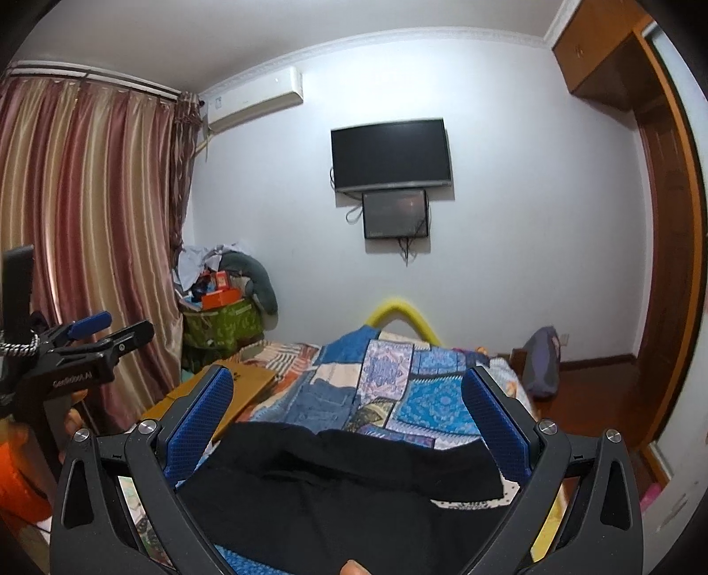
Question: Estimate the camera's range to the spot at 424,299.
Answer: Depth: 1691 mm.

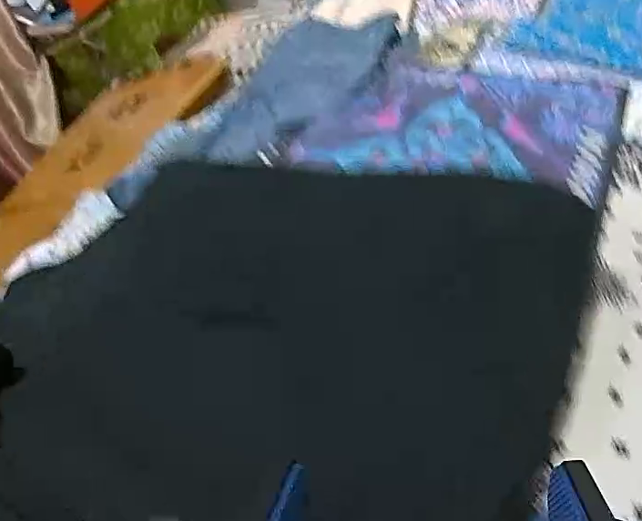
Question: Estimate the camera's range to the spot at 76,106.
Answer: Depth: 1776 mm.

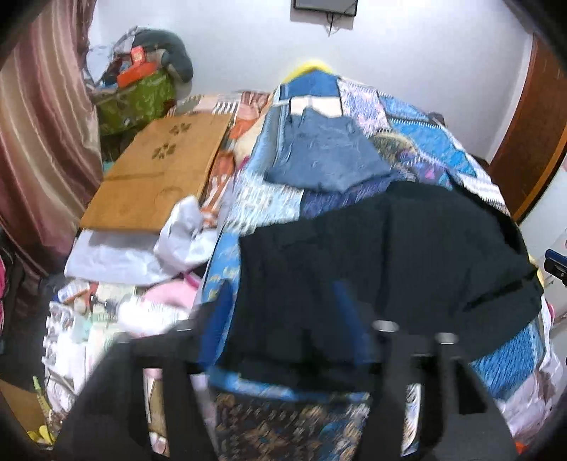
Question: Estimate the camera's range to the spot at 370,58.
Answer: Depth: 1081 mm.

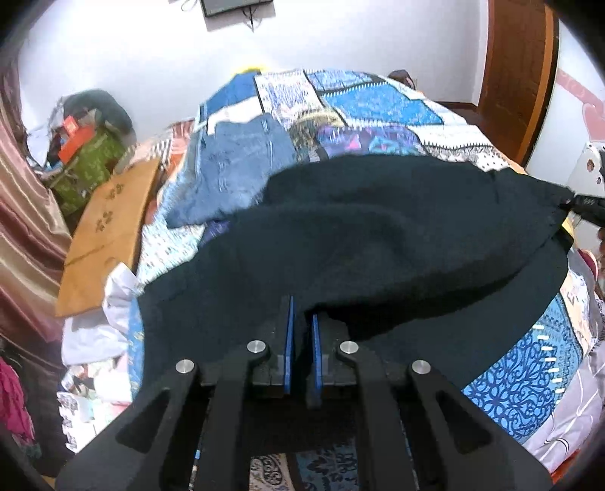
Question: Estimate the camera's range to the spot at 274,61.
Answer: Depth: 1122 mm.

